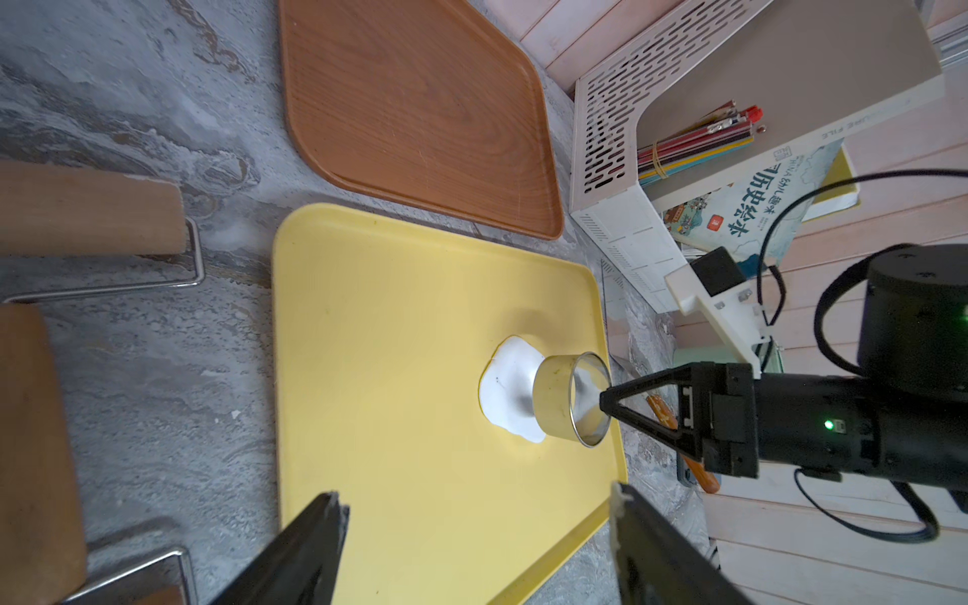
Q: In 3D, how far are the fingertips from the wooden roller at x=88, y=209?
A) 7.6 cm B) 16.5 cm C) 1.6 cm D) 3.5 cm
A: B
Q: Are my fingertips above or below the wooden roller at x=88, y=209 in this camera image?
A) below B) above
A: A
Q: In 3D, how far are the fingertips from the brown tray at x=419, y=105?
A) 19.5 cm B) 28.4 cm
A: B
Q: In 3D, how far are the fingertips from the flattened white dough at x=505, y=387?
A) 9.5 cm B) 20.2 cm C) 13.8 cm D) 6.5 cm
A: B
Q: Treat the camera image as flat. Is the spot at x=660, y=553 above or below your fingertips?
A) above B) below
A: B
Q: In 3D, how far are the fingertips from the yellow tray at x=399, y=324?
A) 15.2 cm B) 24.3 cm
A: A
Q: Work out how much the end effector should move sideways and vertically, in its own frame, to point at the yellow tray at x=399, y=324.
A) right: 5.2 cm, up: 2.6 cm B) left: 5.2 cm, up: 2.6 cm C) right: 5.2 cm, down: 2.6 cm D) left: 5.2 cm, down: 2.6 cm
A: D
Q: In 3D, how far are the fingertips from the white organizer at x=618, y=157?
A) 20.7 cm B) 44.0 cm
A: B
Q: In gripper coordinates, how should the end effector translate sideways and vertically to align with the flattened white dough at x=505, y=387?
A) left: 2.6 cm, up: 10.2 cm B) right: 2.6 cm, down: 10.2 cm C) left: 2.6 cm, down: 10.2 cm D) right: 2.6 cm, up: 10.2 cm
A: B
